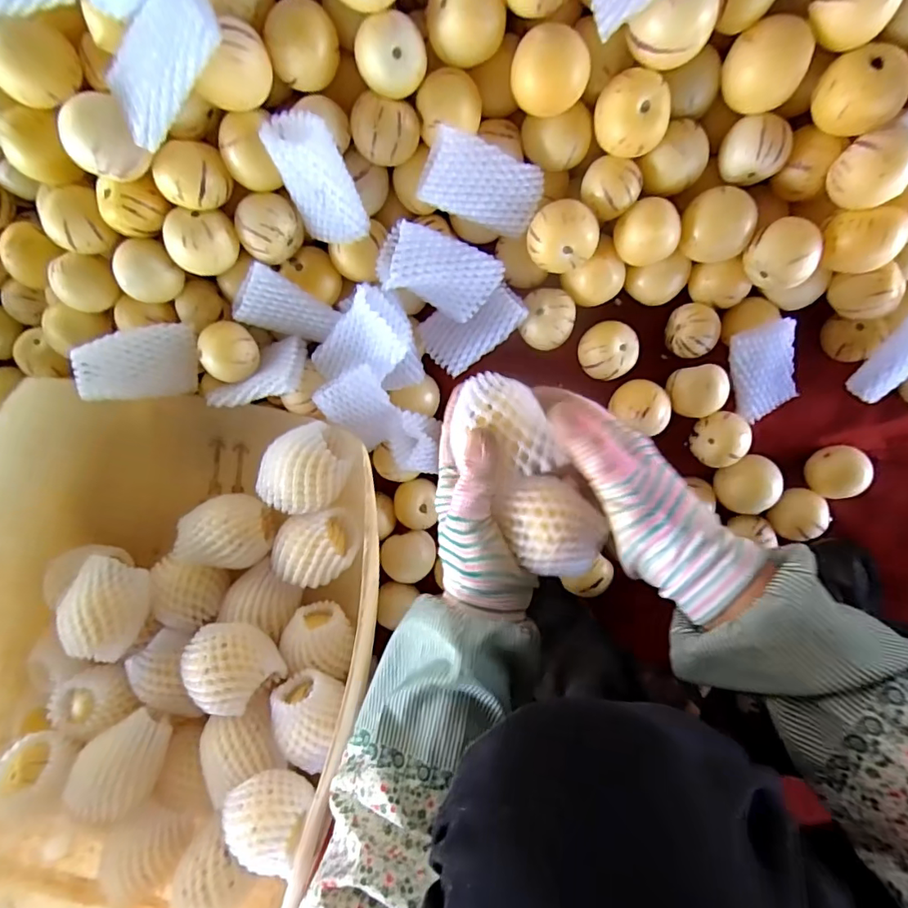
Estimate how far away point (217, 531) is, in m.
0.408
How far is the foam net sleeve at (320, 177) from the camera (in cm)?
36.7
